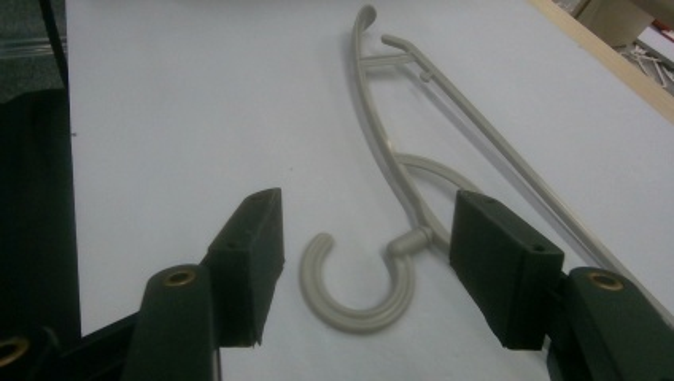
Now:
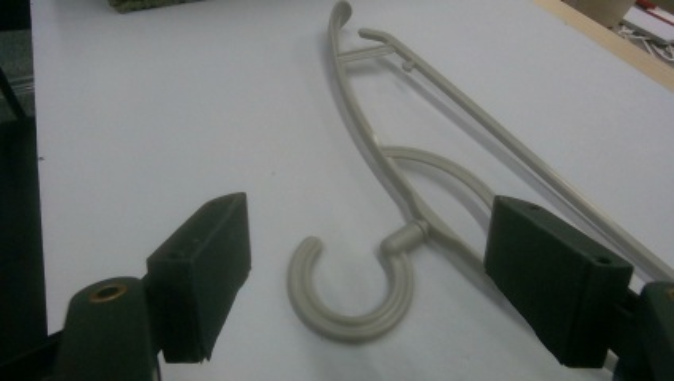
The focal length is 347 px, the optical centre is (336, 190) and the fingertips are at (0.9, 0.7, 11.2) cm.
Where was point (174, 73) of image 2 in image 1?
[202, 63]
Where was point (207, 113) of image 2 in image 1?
[232, 106]
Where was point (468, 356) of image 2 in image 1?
[457, 354]
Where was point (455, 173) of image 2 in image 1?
[460, 184]
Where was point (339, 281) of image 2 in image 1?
[347, 277]
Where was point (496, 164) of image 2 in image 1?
[498, 177]
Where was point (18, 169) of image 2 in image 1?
[48, 144]
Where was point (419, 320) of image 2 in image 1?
[416, 318]
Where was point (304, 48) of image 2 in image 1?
[328, 48]
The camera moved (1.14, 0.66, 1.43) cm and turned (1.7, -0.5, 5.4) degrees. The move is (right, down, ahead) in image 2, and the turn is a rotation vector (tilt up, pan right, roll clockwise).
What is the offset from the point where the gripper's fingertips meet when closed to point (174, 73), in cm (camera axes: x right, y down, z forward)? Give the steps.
Match in image 1: (202, 63)
Lens distortion: small
Corrected for the turn = (202, 63) rotated by (-1.7, 0.5, -5.4) degrees = (196, 88)
Disparity in x = 196 - 174 = 22 px
Pixels from centre = 196 - 336 = -140 px
Depth = (focal length * move right - pixels from centre * move ahead) / disparity = (347 * 1.14 - (-140) * 1.43) / 22 = (395.58 - (-200.2)) / 22 = 595.78 / 22 = 27.1 cm
Right of the camera: about -12.8 cm
Down from the camera: about -9.2 cm
Offset = (right, down, depth) - fingertips = (-12.8, -9.2, 27.1) - (0.9, 0.7, 11.2) = (-13.7, -9.9, 15.9) cm
Would the fingertips close on that exact spot? no
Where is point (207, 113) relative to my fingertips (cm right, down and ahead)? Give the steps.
Match in image 1: (232, 106)
Lens distortion: small
Corrected for the turn = (232, 106) rotated by (-1.7, 0.5, -5.4) degrees = (229, 127)
Disparity in x = 229 - 207 = 22 px
Pixels from centre = 229 - 336 = -107 px
Depth = (focal length * move right - pixels from centre * move ahead) / disparity = (347 * 1.14 - (-107) * 1.43) / 22 = (395.58 - (-153.01)) / 22 = 548.59 / 22 = 24.9 cm
Right of the camera = (x - centre x) * depth / focal length = (207 - 336) * 24.9 / 347 = -9.3 cm
Down from the camera = (y - centre y) * depth / focal length = (113 - 190) * 24.9 / 347 = -5.5 cm
Offset = (right, down, depth) - fingertips = (-9.3, -5.5, 24.9) - (0.9, 0.7, 11.2) = (-10.2, -6.2, 13.7) cm
Would the fingertips close on that exact spot? no
